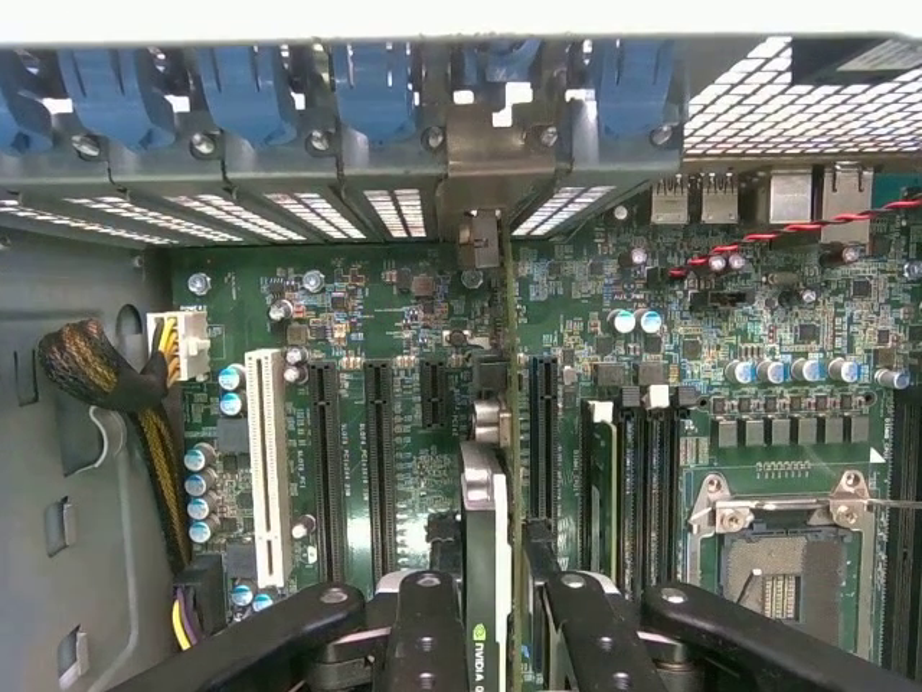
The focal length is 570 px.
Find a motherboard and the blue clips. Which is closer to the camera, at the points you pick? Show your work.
Motherboard: pixel (404, 310), depth ≈ 21.2 cm
Blue clips: pixel (372, 80), depth ≈ 8.6 cm
Comparison: 8.6 < 21.2
Closer to the camera: blue clips
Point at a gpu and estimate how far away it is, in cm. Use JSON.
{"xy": [487, 526], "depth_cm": 13.4}
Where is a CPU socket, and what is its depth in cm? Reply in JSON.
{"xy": [785, 555], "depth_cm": 22.2}
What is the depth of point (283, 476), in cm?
20.8
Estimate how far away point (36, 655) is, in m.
0.146
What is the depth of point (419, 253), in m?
0.210
